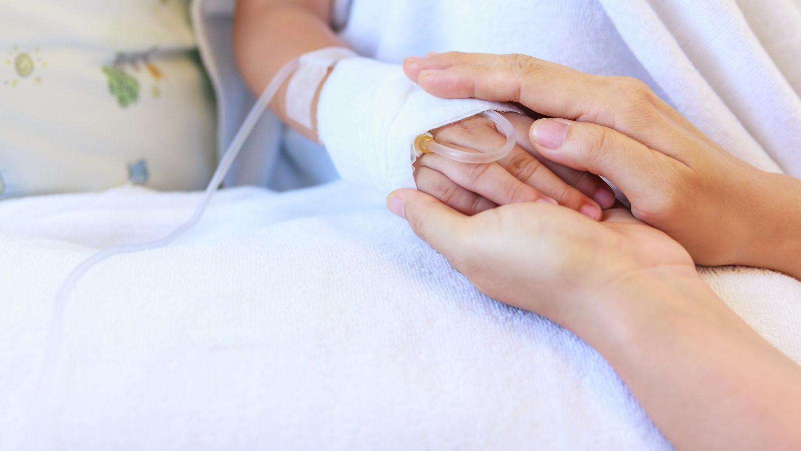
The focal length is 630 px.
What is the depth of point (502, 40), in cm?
35.8
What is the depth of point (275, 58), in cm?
43.8
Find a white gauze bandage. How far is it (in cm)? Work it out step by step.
Pixel: (381, 121)
Opposite edges: (317, 125), (519, 109)
Size in the image = sqrt((519 - 317)^2 + (125 - 109)^2) = 203 px
Physical size ≈ 10.5 cm
Distance = focal length * physical size / size in the image = 630 * 10.5 / 203 = 32.6 cm
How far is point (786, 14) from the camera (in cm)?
34.5
